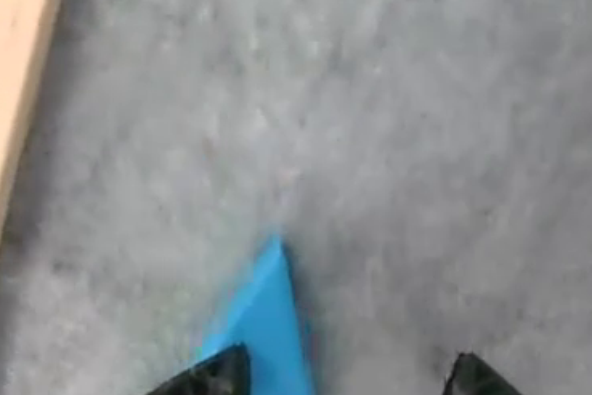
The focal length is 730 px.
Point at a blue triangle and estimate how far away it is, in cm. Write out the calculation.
Location: (268, 347)
Edges: (200, 353), (302, 333)
Apparent span = sqrt((302 - 200)^2 + (353 - 333)^2) = 104 px
Actual span: about 1.8 cm
Distance from the camera = focal length * actual span / apparent span = 730 * 1.8 / 104 = 12.6 cm
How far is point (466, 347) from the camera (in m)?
0.131
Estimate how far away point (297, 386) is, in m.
0.128
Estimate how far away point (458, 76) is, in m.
0.115
